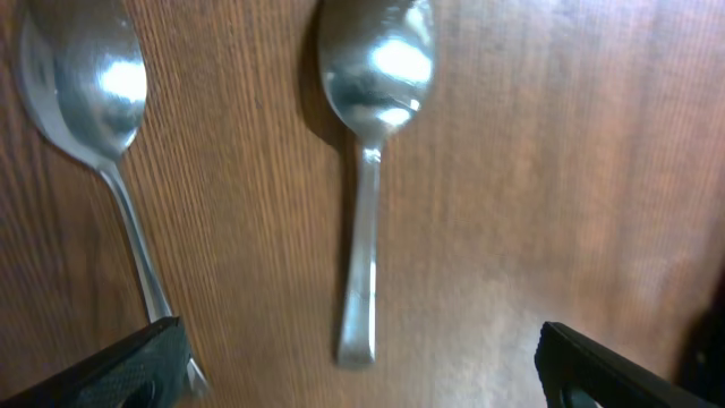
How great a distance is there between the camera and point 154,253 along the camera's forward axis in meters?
0.16

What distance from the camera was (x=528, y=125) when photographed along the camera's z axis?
16.0 cm

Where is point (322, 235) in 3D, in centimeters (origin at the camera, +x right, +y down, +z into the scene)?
(-1.7, 1.5, 16.6)

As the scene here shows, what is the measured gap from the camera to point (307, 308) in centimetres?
17.9

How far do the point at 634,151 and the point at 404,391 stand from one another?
0.17 metres

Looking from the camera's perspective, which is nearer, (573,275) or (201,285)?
(201,285)

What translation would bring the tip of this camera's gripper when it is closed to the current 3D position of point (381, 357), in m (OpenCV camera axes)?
(0.012, 0.048, 0.101)

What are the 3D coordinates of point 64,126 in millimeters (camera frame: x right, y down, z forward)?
(-111, -29, 137)

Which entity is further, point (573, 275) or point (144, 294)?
point (573, 275)

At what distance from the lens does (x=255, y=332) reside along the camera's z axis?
0.18 m

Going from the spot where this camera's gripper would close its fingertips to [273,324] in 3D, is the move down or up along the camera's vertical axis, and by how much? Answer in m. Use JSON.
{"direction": "down", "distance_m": 0.025}

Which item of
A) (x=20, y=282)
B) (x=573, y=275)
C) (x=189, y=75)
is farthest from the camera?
(x=573, y=275)

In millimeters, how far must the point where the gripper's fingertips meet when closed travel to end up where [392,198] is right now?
80

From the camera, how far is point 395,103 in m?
0.13

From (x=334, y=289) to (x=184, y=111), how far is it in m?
0.10

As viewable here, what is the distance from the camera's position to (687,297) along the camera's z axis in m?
0.21

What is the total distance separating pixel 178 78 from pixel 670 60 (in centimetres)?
20.4

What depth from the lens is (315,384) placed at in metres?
0.20

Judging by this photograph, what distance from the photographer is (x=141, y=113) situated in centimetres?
13.9

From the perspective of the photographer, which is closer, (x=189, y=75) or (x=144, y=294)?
(x=189, y=75)

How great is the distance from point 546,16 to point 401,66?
2.58 inches

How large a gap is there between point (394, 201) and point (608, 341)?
16.1cm

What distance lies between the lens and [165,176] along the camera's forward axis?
14.8 cm

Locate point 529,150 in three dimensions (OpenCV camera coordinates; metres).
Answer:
(0.076, -0.023, 0.164)

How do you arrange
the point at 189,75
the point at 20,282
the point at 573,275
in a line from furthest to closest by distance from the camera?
the point at 573,275
the point at 20,282
the point at 189,75

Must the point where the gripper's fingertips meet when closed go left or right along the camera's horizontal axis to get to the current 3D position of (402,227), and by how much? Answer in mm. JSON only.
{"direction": "right", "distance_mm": 20}

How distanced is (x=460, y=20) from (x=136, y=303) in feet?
0.61
